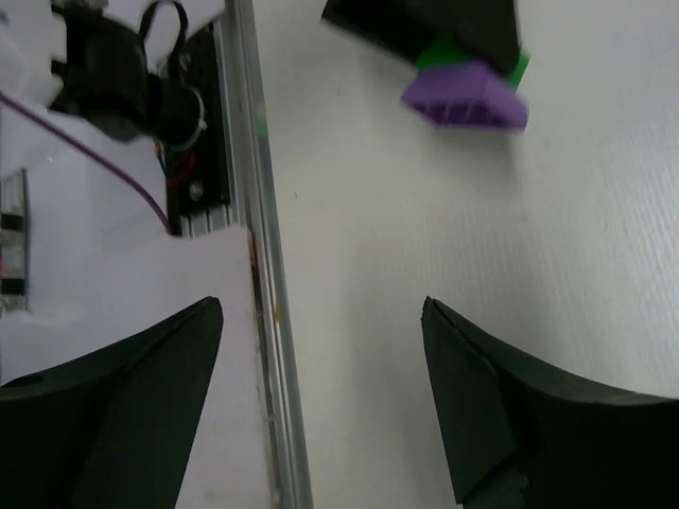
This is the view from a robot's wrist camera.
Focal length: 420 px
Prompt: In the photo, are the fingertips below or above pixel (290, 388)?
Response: Above

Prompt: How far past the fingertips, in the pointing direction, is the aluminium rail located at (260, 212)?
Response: About 20.4 cm

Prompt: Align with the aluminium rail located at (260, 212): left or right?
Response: Left

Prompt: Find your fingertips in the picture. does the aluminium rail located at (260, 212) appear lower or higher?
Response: Higher

